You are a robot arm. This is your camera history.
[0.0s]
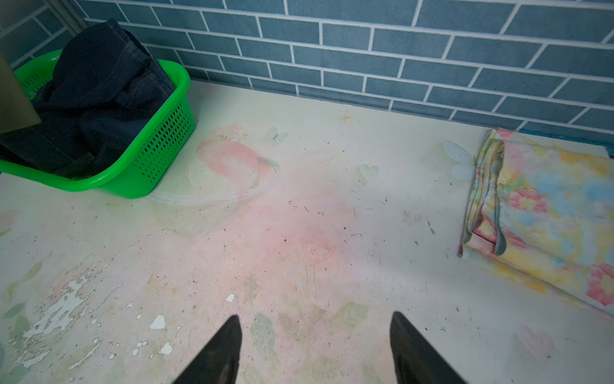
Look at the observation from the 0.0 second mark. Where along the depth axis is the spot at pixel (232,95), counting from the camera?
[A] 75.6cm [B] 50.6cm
[B] 50.6cm
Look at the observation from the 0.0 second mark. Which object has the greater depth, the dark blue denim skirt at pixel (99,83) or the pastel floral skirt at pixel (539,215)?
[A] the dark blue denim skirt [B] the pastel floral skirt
[A] the dark blue denim skirt
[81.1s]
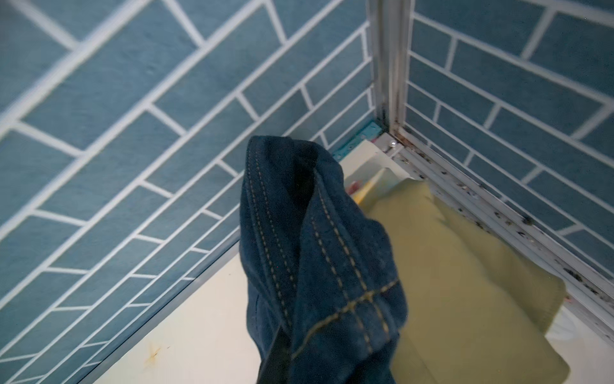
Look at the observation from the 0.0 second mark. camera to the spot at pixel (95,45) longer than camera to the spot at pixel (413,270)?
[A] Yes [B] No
[A] Yes
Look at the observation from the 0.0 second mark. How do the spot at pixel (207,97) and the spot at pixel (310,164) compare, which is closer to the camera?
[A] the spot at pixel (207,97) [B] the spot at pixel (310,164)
[B] the spot at pixel (310,164)
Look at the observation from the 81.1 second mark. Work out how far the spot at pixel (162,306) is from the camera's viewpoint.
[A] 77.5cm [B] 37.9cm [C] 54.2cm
[B] 37.9cm
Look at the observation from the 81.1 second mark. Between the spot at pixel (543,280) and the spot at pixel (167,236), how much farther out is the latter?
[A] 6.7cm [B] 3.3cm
[A] 6.7cm
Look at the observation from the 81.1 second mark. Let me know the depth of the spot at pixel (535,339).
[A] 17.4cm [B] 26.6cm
[A] 17.4cm
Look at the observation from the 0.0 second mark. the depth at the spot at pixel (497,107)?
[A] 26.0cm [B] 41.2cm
[B] 41.2cm
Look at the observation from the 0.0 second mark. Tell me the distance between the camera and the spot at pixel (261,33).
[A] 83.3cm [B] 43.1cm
[B] 43.1cm
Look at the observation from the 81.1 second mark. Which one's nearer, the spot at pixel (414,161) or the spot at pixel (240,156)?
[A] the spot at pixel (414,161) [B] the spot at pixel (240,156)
[B] the spot at pixel (240,156)
